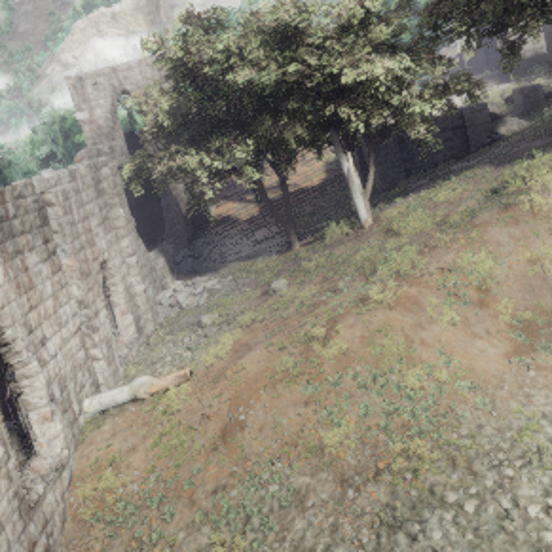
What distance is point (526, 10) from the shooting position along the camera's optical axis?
18609 mm

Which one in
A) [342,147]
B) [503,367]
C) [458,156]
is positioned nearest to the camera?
[503,367]

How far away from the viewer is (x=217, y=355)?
16.2 metres

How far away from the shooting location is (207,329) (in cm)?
1909

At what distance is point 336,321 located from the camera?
50.0 ft

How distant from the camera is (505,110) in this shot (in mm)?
38310

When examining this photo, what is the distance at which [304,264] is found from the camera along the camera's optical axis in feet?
69.0

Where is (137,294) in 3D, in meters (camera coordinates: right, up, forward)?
(-4.96, -0.59, 22.13)

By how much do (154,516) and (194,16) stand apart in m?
18.3

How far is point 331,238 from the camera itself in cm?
2363

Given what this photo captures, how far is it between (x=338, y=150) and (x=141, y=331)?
31.1 feet

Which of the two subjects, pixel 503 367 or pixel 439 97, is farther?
pixel 439 97

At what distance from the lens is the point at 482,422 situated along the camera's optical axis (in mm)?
12742

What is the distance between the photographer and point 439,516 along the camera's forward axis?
11216 millimetres

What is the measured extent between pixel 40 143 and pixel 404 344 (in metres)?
40.6

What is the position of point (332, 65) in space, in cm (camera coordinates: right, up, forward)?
(203, 747, 2077)

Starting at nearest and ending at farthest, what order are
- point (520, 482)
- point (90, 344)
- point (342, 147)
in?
point (520, 482)
point (90, 344)
point (342, 147)

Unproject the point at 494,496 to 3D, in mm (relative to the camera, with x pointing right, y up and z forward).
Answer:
(3976, -3937, 11331)

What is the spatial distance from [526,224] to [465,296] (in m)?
3.46

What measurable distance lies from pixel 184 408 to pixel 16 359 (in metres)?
3.83

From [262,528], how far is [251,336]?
5719mm

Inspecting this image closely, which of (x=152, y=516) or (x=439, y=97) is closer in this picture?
(x=152, y=516)

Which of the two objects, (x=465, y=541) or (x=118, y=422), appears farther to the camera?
(x=118, y=422)
